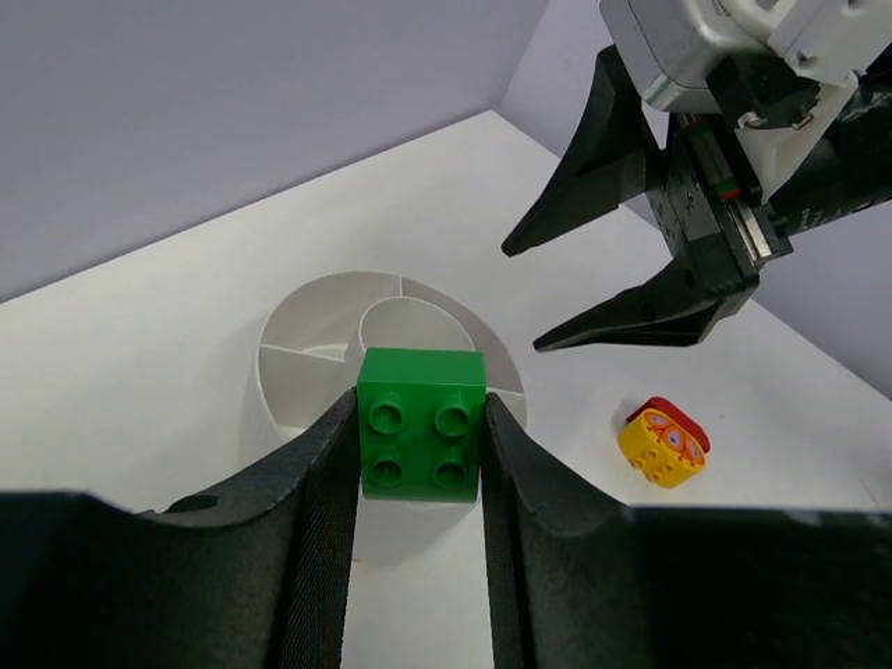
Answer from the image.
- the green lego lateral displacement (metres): right by 0.001
